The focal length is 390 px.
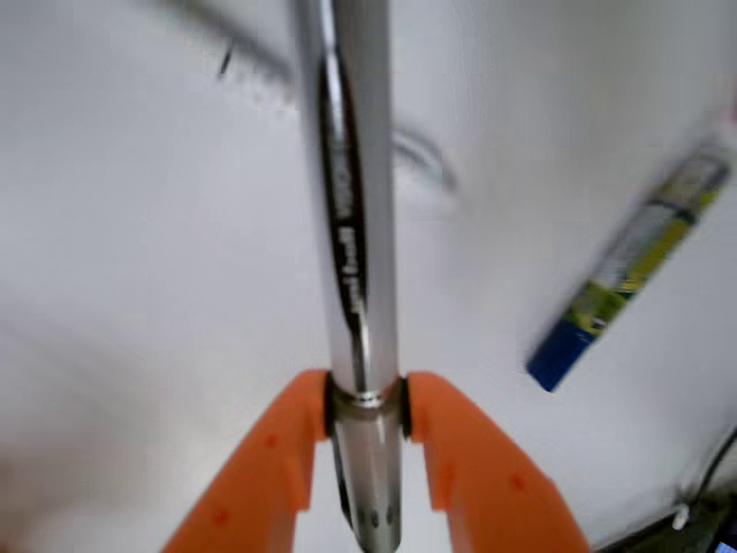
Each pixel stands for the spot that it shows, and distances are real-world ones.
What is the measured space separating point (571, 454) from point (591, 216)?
0.169 metres

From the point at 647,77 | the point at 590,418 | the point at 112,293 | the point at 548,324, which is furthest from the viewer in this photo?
the point at 590,418

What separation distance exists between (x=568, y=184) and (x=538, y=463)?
0.181m

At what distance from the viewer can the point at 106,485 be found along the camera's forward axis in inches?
6.10

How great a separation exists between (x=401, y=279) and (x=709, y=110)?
0.160 meters

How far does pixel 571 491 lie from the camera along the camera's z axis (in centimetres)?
28.2

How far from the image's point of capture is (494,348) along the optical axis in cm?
19.8

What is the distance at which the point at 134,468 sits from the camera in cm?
15.6

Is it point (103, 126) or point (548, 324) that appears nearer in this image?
point (103, 126)

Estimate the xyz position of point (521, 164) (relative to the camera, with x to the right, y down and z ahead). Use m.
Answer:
(0.055, -0.047, 0.156)

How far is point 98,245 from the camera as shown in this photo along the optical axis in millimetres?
120

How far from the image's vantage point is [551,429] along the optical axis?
243 millimetres

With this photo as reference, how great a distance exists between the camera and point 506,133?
0.147 metres

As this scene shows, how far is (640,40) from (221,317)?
7.37 inches

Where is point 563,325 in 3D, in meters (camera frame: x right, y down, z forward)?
(0.092, 0.021, 0.198)

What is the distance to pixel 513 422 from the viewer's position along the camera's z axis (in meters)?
0.227

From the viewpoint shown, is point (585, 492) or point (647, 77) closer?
point (647, 77)

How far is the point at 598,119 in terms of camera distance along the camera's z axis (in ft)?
0.517

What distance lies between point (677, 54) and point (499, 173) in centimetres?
8.7

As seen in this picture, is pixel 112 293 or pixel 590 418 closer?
pixel 112 293

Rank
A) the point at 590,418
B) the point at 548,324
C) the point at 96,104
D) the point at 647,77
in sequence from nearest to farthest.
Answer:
1. the point at 96,104
2. the point at 647,77
3. the point at 548,324
4. the point at 590,418

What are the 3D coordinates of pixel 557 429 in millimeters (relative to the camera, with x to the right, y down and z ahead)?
(110, 91, 245)

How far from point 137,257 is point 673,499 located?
18.11 inches
